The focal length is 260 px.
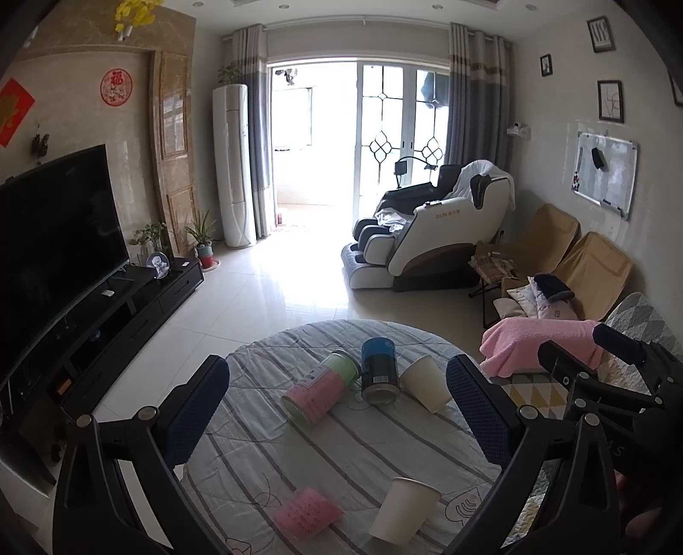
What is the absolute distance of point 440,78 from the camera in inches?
81.34

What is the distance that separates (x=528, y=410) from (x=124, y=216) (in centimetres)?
221.1

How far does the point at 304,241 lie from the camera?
2.842 m

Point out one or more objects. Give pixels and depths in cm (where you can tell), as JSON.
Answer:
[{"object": "massage chair", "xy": [431, 231], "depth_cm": 169.9}, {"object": "pink-and-green canister", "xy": [320, 391], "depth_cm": 37.8}, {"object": "small pink note", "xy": [306, 512]}, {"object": "blue tin", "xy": [377, 369], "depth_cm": 41.6}, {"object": "round table", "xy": [341, 453], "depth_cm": 33.9}]

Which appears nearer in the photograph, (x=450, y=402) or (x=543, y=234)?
(x=450, y=402)

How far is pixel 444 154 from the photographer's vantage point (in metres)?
2.230

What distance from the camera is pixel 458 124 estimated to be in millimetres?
2023

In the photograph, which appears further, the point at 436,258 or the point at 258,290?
the point at 258,290

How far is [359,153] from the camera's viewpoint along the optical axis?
260.8 cm

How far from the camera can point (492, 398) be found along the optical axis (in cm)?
7.5

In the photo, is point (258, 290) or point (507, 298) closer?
point (507, 298)

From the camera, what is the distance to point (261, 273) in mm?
2249

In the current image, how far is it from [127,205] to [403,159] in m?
2.336

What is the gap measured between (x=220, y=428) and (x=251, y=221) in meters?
2.616

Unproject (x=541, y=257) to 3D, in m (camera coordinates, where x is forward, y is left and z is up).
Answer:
(1.474, -1.490, 0.173)

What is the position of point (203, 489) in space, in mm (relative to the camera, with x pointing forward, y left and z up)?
(257, 192, -305)

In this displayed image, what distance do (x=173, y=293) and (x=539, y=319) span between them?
2.185 metres

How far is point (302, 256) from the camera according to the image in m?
2.520
